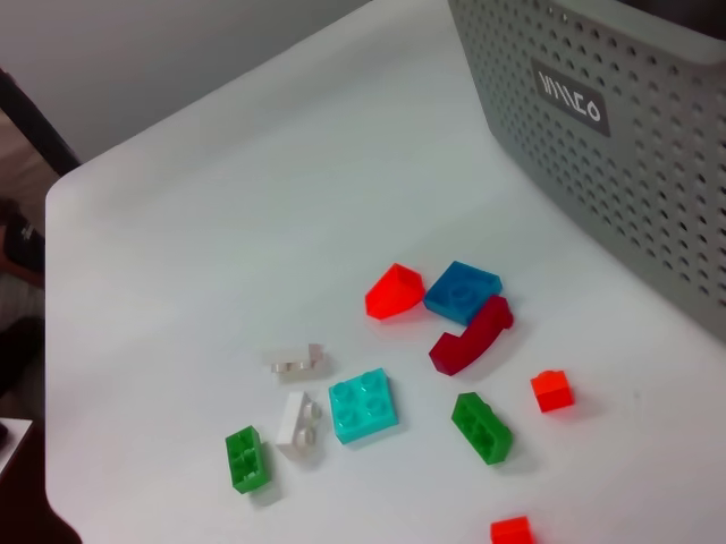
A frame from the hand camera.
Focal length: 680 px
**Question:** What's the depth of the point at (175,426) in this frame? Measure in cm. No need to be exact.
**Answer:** 41 centimeters, roughly.

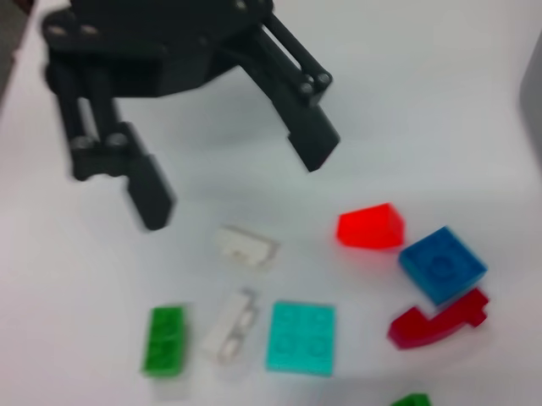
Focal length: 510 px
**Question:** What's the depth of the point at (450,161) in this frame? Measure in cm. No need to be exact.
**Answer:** 33 centimeters, roughly.

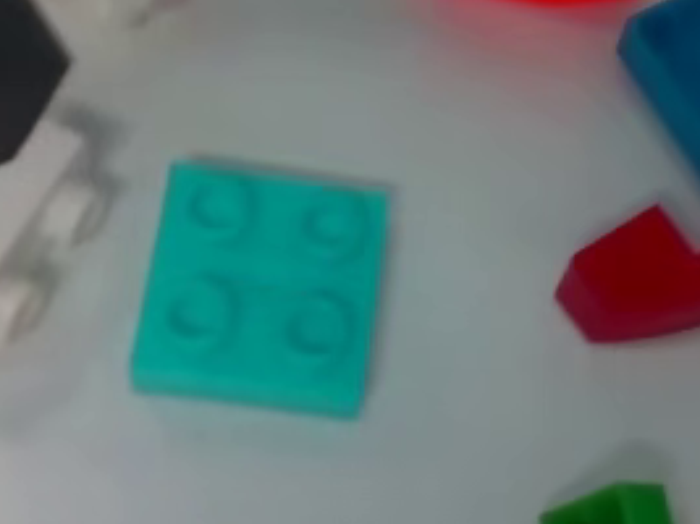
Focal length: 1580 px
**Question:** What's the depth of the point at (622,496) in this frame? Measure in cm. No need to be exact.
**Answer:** 21 centimeters, roughly.

